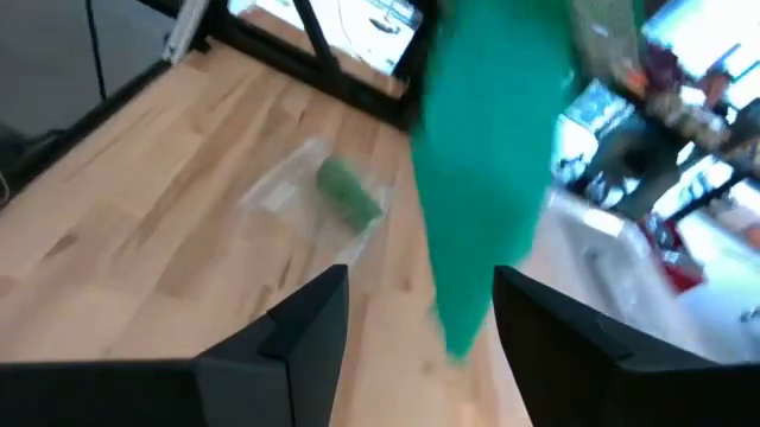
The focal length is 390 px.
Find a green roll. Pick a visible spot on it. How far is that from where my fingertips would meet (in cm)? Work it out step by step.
Where the fingertips would meet: at (424, 279), depth ≈ 10.9 cm
Green roll: at (349, 192), depth ≈ 50.3 cm
Forward = object depth − fingertip depth = 50.3 − 10.9 = 39.4 cm
Right of the fingertips ≈ -6.0 cm
Down from the fingertips ≈ -4.6 cm
Straight-line distance = √(forward² + right² + down²) = √(39.4² + (-6.0)² + (-4.6)²) = 40.1 cm
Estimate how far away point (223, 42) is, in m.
0.620
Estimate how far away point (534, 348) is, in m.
0.081
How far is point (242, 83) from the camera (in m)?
0.579
